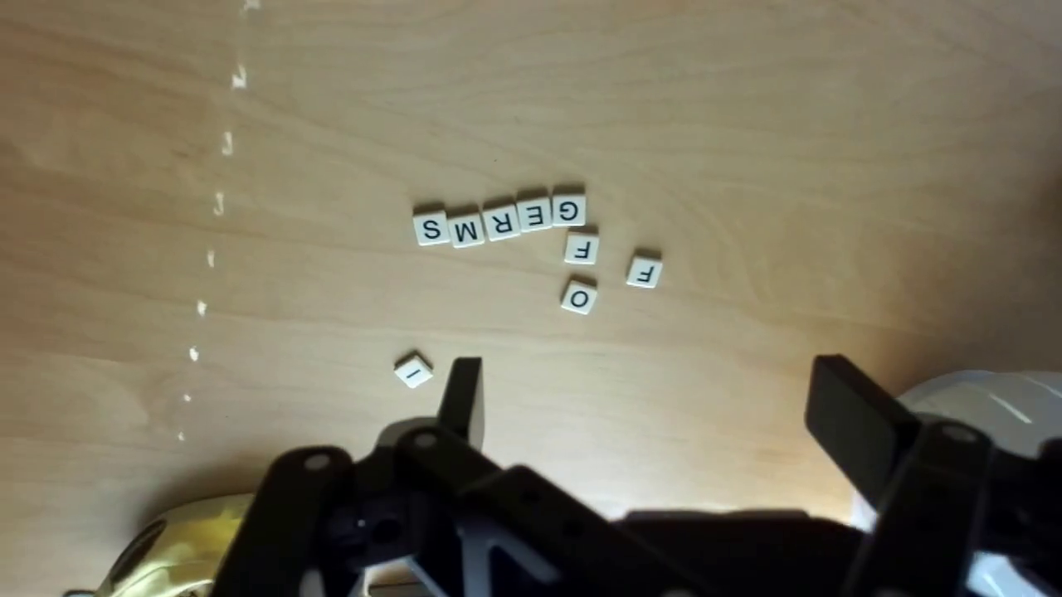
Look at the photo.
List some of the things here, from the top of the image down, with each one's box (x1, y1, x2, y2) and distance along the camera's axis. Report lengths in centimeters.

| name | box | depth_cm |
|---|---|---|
| white plastic container | [852, 371, 1062, 597] | 35.3 |
| yellow object | [95, 493, 253, 597] | 40.3 |

